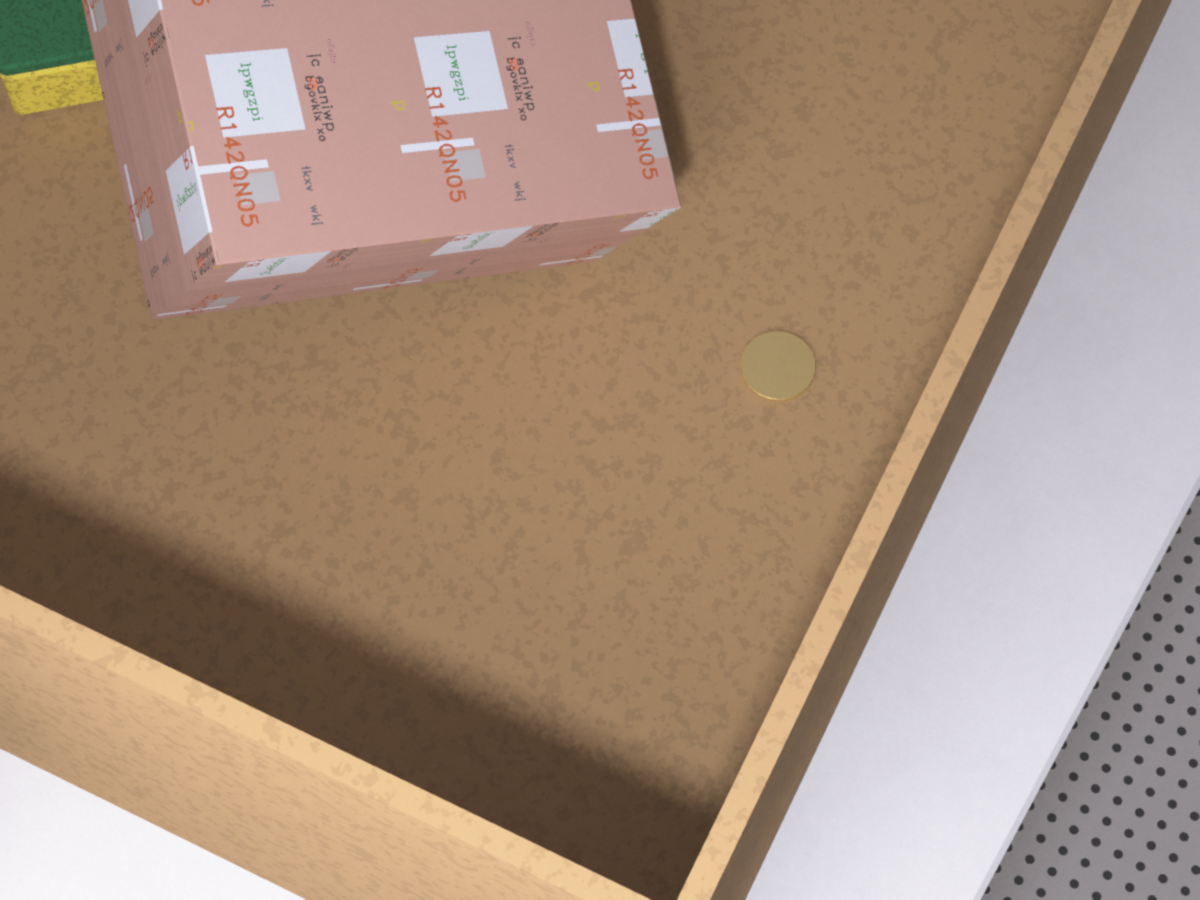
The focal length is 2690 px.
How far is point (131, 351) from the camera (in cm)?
87.6
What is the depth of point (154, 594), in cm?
84.4
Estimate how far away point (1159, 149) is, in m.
0.91
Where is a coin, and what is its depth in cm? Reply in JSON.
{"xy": [777, 366], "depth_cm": 87.5}
